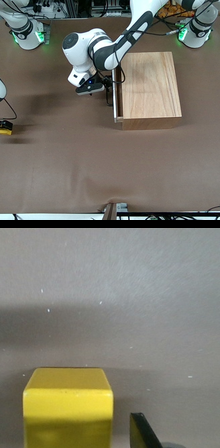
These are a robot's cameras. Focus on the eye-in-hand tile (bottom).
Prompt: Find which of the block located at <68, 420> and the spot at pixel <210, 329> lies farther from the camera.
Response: spot at pixel <210, 329>

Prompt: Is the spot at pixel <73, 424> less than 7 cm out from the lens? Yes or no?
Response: no

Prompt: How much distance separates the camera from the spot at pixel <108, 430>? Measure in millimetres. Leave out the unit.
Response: 154

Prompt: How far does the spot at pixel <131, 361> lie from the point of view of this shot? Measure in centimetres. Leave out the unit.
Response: 20.1

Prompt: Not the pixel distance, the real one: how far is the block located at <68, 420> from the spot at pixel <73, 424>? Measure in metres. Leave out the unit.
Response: 0.004

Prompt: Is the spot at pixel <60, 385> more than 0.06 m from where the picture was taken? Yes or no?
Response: yes

